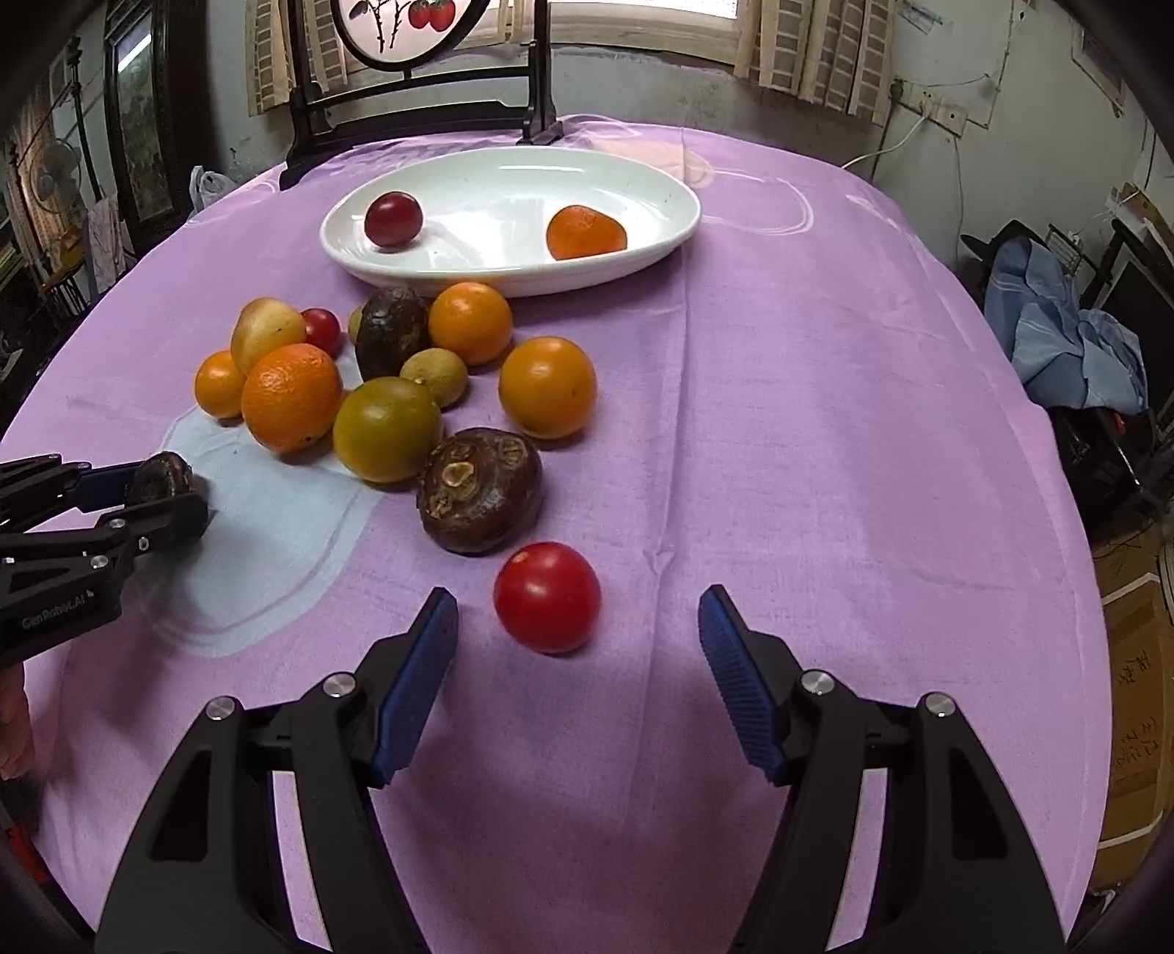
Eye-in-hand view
1. In the camera image, which one lacks the other on its left side: the small red tomato at (x=544, y=591) or the small orange fruit at (x=291, y=395)?
the small orange fruit
2. Measuring how far the dark brown fruit at (x=478, y=492) is from the small orange fruit at (x=291, y=395), with the tape's end hooked on the dark brown fruit at (x=478, y=492), which way does the tape run across the photo: right or left?
left
3. If this photo were flipped upside down, would the small red tomato at (x=544, y=591) appear above the small orange fruit at (x=291, y=395)?
yes
